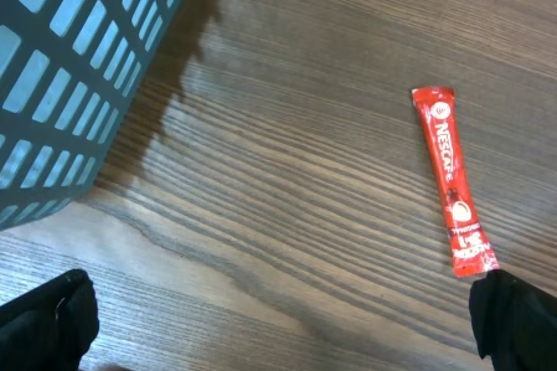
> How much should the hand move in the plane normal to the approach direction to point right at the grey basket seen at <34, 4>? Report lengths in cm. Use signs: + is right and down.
(-9.5, -5.5)
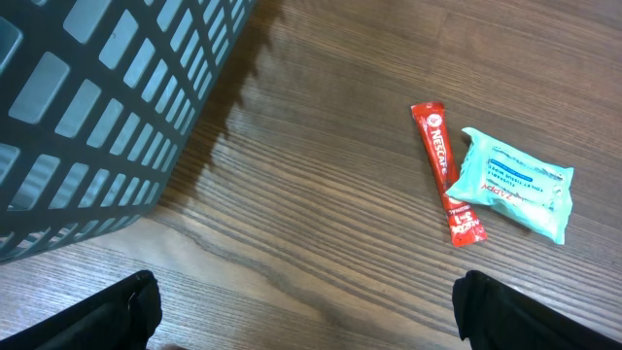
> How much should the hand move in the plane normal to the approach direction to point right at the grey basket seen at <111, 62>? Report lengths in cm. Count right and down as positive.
(-9.5, -5.5)
